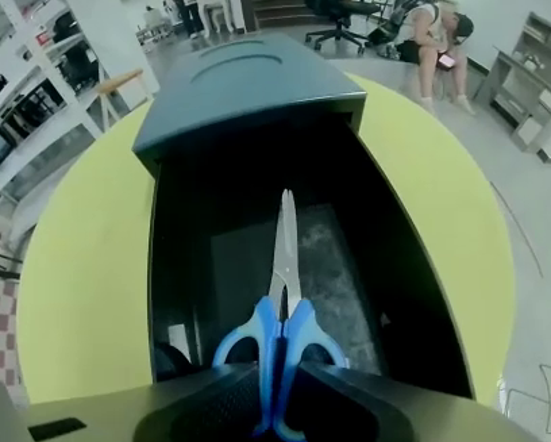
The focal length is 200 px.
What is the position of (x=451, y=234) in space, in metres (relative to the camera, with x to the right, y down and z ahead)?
(0.143, 0.005, 0.135)

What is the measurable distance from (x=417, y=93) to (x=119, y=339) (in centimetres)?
212.4

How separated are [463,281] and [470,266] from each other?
0.054 feet

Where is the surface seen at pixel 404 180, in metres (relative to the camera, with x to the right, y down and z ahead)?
(0.116, -0.040, 0.168)

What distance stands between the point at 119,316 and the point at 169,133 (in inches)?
6.10

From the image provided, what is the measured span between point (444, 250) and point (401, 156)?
0.342 ft

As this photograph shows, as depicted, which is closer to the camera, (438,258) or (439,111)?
(438,258)

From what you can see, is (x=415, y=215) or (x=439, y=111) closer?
(x=415, y=215)

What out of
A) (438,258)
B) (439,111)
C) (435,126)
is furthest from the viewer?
(439,111)

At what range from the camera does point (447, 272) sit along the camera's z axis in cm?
11.8

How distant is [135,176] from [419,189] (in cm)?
30.4

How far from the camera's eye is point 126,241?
17.9cm

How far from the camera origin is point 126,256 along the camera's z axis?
6.70 inches

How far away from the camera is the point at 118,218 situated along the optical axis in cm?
19.6

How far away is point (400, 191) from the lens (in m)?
0.162

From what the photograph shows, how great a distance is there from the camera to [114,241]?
0.181m

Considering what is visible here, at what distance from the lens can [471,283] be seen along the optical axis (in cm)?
11.0

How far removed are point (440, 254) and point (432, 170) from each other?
9.4 centimetres

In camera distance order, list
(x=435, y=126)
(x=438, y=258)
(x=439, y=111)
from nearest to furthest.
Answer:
(x=438, y=258) → (x=435, y=126) → (x=439, y=111)

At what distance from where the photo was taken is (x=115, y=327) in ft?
0.445

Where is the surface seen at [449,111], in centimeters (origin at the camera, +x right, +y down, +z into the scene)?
(148.3, -103.5, 140.0)

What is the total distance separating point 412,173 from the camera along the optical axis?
0.564 ft

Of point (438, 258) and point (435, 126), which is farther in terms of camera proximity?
point (435, 126)
